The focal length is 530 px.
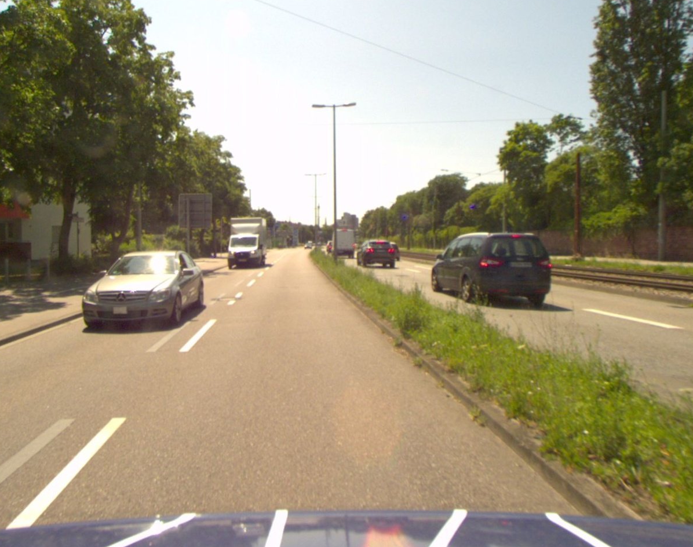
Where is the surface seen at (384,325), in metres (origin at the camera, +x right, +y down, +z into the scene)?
(0.59, 0.91, 9.71)

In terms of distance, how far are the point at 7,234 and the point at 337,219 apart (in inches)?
825

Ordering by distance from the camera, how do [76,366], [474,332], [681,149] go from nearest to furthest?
1. [76,366]
2. [474,332]
3. [681,149]

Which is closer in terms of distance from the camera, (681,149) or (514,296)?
(514,296)

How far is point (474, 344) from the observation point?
7.96 meters

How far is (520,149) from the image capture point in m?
51.8

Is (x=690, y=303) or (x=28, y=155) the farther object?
(x=28, y=155)

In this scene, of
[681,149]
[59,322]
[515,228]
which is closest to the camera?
[59,322]

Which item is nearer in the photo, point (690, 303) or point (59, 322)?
point (59, 322)

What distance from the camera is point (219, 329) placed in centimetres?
999

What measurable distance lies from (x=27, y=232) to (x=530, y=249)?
30.2 m

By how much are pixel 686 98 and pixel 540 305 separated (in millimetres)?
32135

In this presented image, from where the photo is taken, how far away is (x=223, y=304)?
14.4 meters

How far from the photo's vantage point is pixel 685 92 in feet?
117

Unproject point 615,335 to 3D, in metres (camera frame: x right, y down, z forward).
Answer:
(4.73, 1.09, 10.31)

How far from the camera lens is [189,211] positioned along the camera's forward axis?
43.7 metres

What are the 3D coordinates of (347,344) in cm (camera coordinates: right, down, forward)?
(-7, 117, 900)

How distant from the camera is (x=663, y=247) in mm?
34475

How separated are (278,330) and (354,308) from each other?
9.96 feet

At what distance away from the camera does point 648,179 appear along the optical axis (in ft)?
116

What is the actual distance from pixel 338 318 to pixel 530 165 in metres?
43.6

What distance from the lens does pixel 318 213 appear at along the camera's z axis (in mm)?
55430

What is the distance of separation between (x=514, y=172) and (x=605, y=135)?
16.5 m
